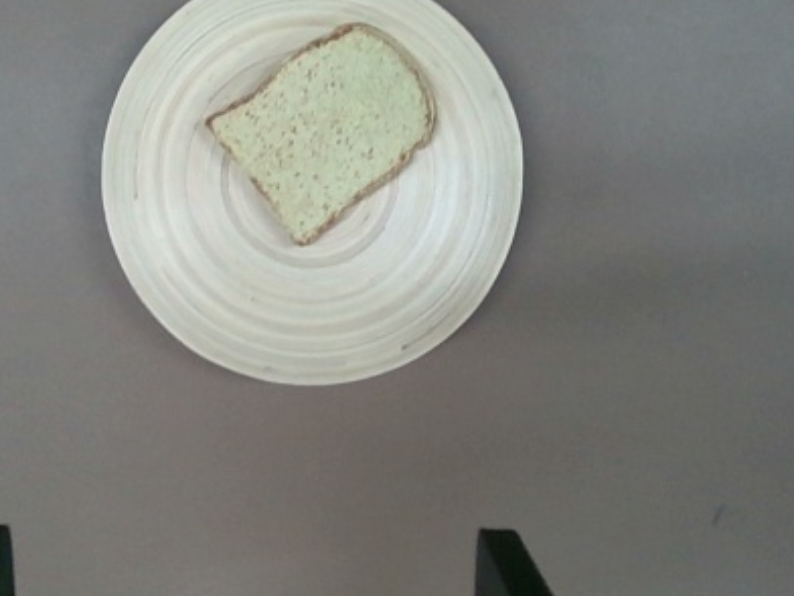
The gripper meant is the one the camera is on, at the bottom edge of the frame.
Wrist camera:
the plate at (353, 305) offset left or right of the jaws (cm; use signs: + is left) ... -5
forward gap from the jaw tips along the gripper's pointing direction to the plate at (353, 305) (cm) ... 44
